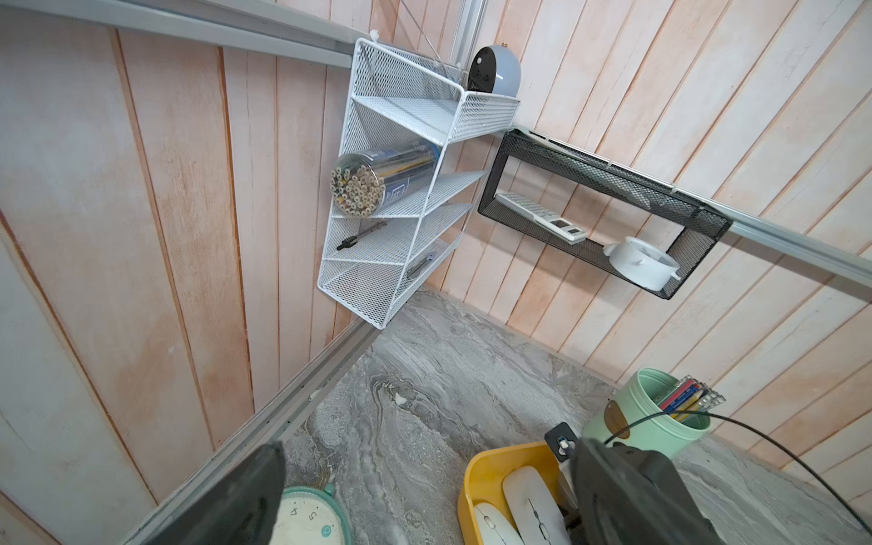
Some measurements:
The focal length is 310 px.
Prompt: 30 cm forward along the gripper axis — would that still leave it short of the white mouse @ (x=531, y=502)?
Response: no

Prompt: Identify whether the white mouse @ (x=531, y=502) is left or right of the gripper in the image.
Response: right

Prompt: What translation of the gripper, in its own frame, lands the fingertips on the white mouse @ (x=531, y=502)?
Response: 13.1 cm to the right, 32.3 cm down, 16.2 cm forward

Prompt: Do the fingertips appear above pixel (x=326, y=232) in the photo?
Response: no

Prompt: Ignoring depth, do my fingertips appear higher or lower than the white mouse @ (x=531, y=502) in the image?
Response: higher

